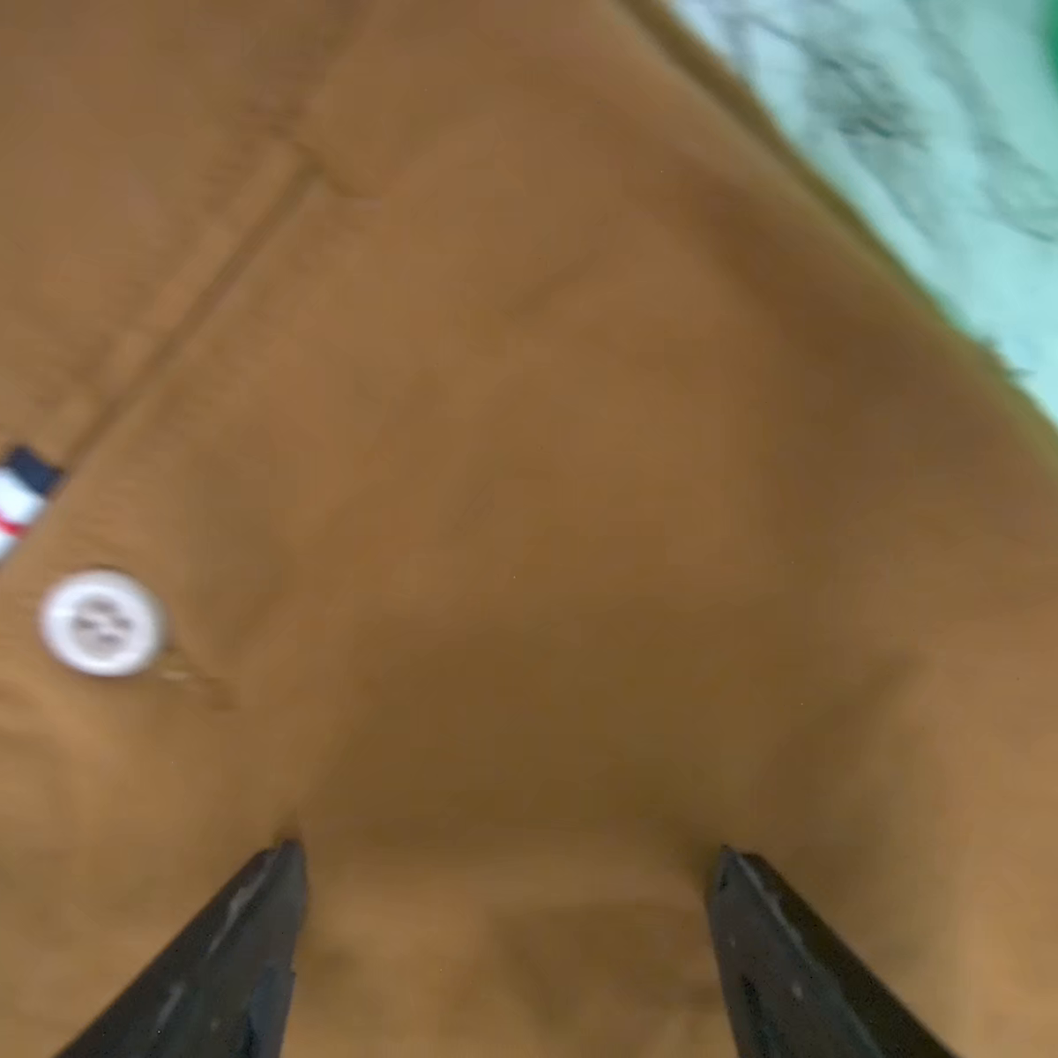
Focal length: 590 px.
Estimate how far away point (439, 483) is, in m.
0.092
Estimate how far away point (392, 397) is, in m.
0.089
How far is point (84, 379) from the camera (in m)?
0.083
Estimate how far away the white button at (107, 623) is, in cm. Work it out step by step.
Physical span ≈ 1.8 cm
Endpoints: (38, 623), (164, 623)
Span in the image = 164 − 38 = 126 px
Depth = focal length × physical span / span in the image = 590 × 1.8 / 126 = 8.4 cm
